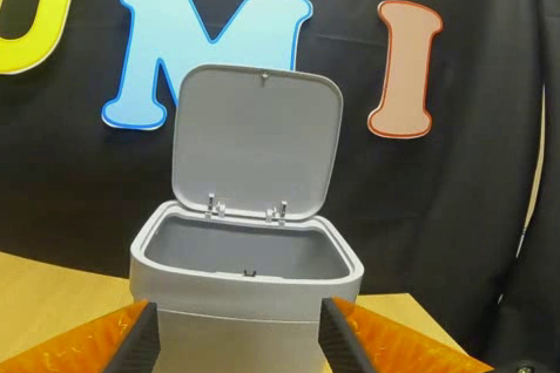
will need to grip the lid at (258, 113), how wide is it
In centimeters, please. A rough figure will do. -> 19 centimeters
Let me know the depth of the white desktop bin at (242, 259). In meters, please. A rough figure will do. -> 0.45 meters
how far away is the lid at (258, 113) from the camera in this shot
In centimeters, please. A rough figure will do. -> 42 centimeters
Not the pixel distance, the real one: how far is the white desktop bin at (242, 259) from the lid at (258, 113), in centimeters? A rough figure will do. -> 21 centimeters
